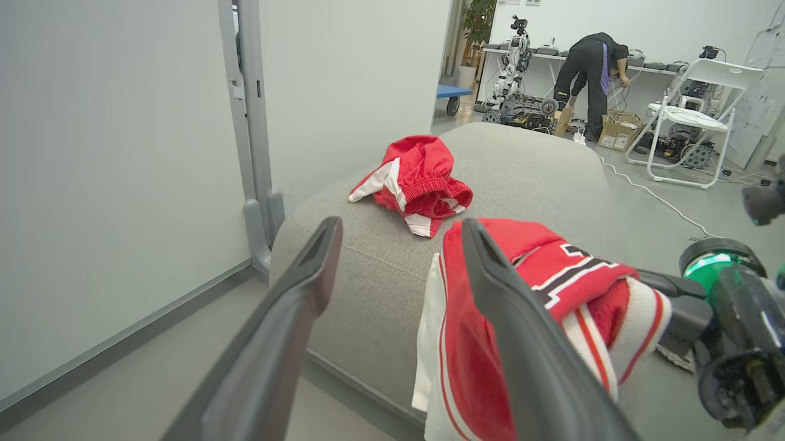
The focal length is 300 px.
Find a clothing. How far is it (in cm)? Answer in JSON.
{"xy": [413, 185], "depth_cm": 39.2}
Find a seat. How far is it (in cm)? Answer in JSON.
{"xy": [715, 72], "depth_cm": 154.8}
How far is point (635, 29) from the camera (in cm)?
269.9
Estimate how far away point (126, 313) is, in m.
0.52
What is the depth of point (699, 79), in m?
1.58
